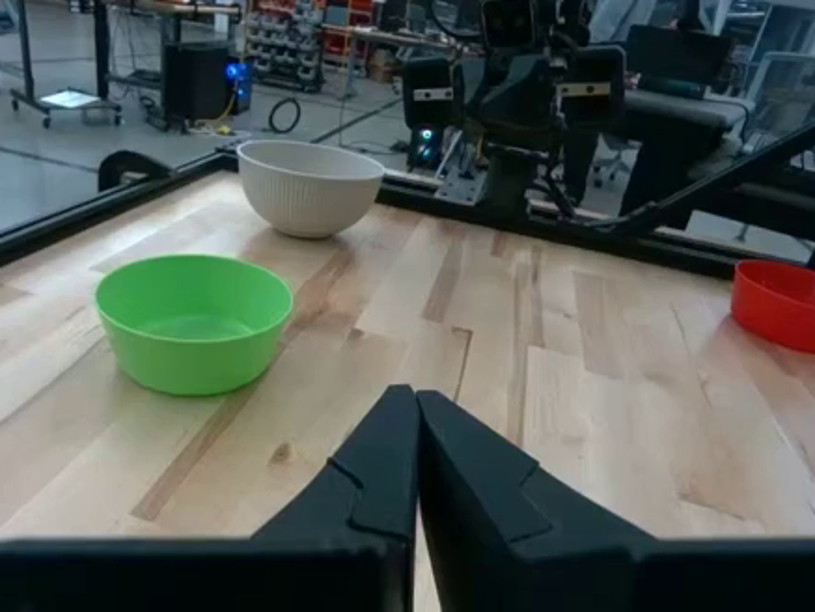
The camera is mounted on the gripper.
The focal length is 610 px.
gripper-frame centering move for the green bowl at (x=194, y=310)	Left: 12.8 cm, down: 9.3 cm.
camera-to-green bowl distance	43.0 cm.
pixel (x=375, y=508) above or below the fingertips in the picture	Below.
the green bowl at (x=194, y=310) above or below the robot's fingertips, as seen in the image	Above.
